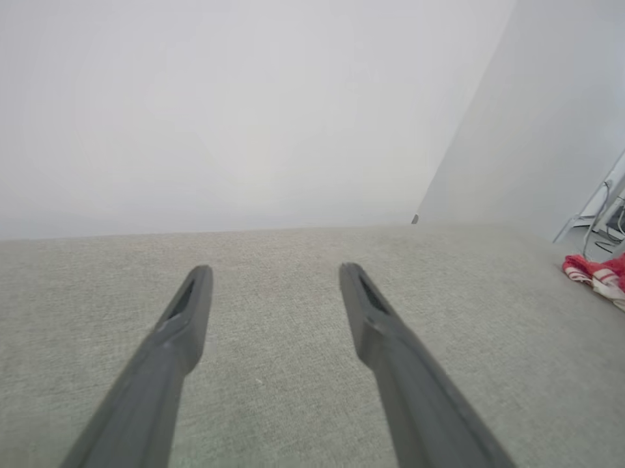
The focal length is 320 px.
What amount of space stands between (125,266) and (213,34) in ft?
0.95

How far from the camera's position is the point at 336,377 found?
0.638ft

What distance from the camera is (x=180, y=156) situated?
410mm

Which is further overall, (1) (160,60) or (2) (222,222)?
(2) (222,222)

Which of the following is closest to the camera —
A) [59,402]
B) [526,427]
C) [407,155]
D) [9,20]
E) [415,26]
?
[59,402]

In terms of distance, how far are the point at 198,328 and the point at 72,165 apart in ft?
1.27

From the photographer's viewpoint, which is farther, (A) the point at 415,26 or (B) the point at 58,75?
(A) the point at 415,26

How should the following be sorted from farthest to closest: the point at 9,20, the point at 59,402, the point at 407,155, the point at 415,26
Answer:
the point at 407,155, the point at 415,26, the point at 9,20, the point at 59,402

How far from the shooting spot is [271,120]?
0.45m

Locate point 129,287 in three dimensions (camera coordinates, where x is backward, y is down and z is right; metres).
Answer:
(-0.218, 0.039, -0.132)

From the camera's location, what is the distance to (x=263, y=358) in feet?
0.64

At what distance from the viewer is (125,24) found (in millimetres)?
302

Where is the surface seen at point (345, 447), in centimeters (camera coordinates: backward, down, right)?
(-16.5, 10.9, 1.6)

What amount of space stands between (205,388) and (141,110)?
0.33 metres

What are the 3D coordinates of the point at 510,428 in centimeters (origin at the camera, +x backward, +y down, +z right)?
(-19.5, 11.3, 11.4)

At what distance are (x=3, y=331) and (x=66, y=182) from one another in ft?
0.81

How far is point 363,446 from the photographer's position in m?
0.17

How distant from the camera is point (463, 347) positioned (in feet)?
0.78

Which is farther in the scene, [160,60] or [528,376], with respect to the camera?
[160,60]

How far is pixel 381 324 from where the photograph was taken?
0.246 ft

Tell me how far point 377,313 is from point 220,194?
1.419 ft

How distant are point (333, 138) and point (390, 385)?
49.7 centimetres

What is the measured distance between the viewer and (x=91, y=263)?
9.06 inches
